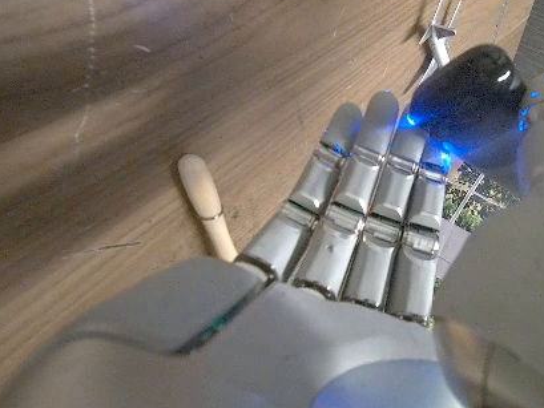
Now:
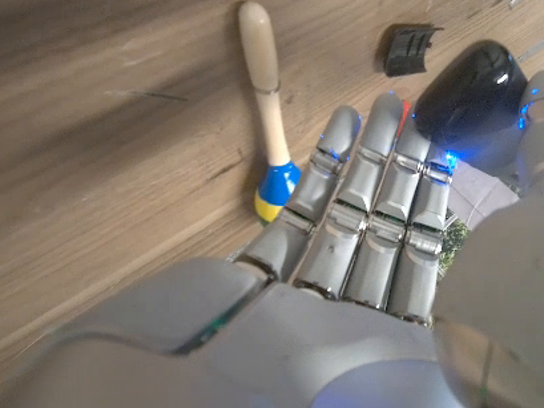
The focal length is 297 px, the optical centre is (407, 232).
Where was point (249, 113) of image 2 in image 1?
[199, 236]
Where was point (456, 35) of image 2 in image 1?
hidden
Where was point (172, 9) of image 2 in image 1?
[119, 178]
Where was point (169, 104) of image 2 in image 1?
[123, 250]
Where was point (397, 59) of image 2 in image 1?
hidden
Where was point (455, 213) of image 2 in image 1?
hidden
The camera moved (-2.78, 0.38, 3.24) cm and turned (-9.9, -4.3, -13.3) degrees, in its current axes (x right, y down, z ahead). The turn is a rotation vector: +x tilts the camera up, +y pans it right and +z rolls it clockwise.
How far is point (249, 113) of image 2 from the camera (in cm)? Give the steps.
In image 1: (199, 236)
Lens distortion: small, but non-square pixels can throw off triangulation
Depth ≈ 21.7 cm
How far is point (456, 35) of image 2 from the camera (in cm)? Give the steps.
In image 1: hidden, so can't triangulate
Depth ≈ 32.6 cm
